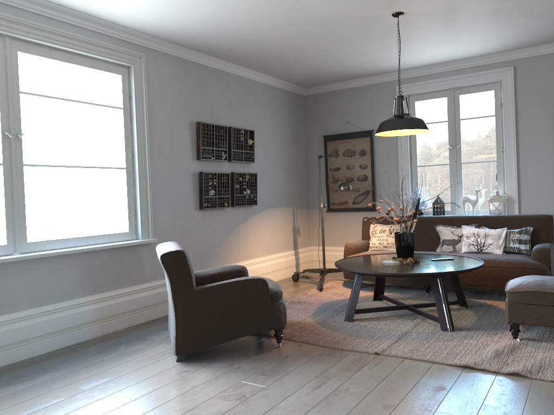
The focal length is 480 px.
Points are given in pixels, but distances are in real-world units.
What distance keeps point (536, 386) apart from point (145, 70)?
160 inches

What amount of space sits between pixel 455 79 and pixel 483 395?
4483mm

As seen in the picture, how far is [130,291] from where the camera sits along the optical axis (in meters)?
4.42

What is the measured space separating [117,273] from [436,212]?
13.0ft

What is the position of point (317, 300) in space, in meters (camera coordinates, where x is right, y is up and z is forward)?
(0.42, -1.00, 4.98)

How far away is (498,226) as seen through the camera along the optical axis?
530 centimetres

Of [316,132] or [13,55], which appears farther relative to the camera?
[316,132]

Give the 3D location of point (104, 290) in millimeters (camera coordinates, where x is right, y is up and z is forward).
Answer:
(-1514, -757, 4216)

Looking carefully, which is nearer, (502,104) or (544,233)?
(544,233)

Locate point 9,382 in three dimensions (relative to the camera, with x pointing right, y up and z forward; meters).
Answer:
(-1.74, -1.16, 3.11)

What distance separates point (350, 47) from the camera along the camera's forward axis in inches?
207

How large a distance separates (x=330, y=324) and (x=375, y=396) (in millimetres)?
1472

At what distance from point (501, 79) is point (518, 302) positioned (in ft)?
11.1

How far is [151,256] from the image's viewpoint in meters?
4.68

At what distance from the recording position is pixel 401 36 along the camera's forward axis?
4967mm

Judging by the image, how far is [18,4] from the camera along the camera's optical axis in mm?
3626

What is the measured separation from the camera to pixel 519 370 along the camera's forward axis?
286cm

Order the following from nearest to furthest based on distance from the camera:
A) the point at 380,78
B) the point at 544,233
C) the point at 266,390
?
the point at 266,390 < the point at 544,233 < the point at 380,78

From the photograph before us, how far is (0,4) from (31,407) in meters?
2.82

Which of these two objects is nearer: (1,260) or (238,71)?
(1,260)

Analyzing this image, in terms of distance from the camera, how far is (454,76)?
605 cm

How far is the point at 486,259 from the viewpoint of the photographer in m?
4.78

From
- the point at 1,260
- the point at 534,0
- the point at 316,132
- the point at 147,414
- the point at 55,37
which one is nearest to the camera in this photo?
the point at 147,414
